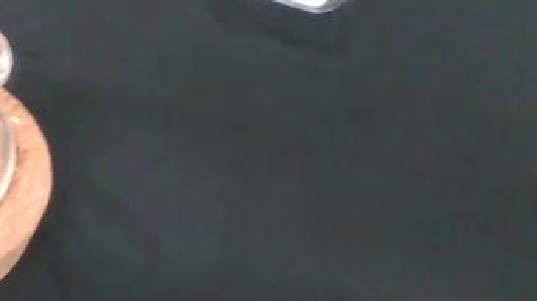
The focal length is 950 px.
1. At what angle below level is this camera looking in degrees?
50
